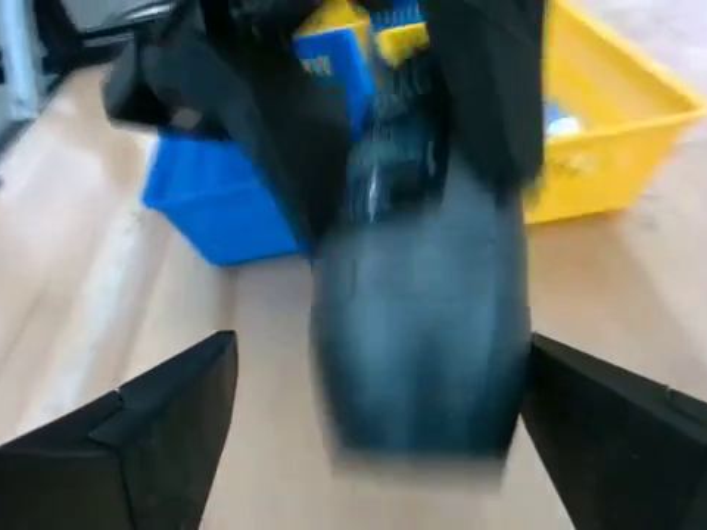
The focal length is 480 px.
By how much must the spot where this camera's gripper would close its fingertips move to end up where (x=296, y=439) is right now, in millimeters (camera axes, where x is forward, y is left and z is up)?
(68, 25, -46)

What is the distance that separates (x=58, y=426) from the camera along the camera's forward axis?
0.061 metres

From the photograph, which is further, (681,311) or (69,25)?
(69,25)

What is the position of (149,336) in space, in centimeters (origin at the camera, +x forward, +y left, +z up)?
(22.2, 9.8, -3.4)

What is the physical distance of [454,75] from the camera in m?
0.087

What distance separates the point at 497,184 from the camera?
0.089 metres

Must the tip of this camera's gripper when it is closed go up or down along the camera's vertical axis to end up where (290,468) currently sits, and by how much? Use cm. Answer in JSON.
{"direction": "down", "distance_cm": 5.4}

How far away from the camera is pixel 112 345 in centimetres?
22.1

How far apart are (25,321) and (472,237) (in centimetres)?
24.9

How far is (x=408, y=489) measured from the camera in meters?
0.160

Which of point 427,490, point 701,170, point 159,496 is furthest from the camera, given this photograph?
point 701,170

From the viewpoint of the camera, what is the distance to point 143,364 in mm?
210

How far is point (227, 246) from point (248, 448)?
0.095 meters

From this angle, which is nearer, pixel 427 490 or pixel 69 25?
pixel 427 490

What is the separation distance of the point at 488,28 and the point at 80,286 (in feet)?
0.816

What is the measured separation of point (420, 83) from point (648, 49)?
340 millimetres

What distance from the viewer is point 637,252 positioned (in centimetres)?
22.0

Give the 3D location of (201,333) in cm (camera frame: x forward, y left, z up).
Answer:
(21.9, 7.2, -3.2)

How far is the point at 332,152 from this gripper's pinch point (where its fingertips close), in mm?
62

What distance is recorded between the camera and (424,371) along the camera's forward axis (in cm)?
8.6

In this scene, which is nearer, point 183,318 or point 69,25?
point 183,318

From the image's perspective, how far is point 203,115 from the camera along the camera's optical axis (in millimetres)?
131

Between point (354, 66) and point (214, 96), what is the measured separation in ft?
0.608

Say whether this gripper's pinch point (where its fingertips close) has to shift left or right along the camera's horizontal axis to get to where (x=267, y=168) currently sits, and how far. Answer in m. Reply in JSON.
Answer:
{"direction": "left", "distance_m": 0.026}

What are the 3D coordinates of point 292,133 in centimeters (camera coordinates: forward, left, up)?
(13.1, 1.7, 3.6)

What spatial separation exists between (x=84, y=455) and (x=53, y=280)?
0.824ft

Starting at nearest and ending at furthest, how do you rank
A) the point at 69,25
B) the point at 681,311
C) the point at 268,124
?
the point at 268,124, the point at 681,311, the point at 69,25
